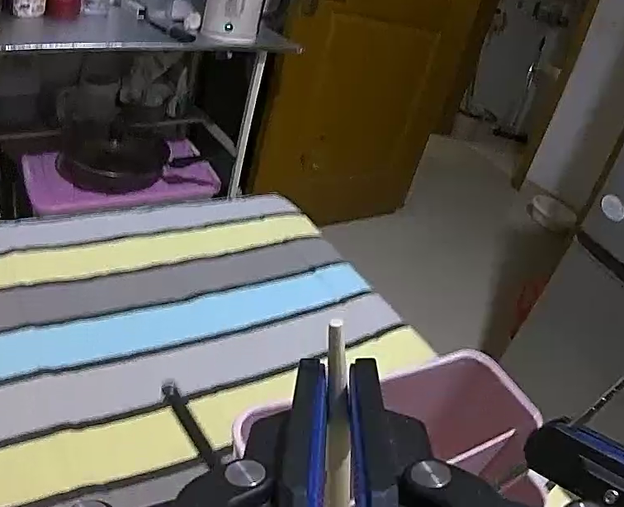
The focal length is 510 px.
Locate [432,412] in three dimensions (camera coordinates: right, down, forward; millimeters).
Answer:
(68, 91, 274)

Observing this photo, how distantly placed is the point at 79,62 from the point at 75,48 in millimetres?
450

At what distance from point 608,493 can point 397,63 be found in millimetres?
1741

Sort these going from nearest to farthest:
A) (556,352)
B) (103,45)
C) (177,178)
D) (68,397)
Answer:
(68,397), (103,45), (556,352), (177,178)

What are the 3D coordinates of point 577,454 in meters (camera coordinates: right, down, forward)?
(0.088, 0.069, 0.144)

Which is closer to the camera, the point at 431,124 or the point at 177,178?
the point at 177,178

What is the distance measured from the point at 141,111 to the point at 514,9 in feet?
9.906

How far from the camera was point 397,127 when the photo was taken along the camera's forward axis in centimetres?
191.4

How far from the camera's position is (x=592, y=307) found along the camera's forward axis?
101.5cm

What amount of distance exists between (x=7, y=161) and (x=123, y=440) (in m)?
1.315

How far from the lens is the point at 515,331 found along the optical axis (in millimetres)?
1717

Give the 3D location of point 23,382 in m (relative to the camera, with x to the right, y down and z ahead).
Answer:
(-0.216, 0.097, 0.326)

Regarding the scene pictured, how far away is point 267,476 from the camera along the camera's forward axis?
8.1 centimetres

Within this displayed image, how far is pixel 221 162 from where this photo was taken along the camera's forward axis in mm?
1498

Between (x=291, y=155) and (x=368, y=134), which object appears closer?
(x=291, y=155)

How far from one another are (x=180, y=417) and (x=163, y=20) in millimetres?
1183

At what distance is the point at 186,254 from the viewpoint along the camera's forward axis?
1.653 feet

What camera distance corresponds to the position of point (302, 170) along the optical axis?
5.670 ft

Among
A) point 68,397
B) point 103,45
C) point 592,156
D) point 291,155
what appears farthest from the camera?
point 592,156

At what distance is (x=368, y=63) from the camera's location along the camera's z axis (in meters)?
1.609

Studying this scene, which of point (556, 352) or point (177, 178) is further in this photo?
point (177, 178)

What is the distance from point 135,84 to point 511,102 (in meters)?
3.191

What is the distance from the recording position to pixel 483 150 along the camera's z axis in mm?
3366
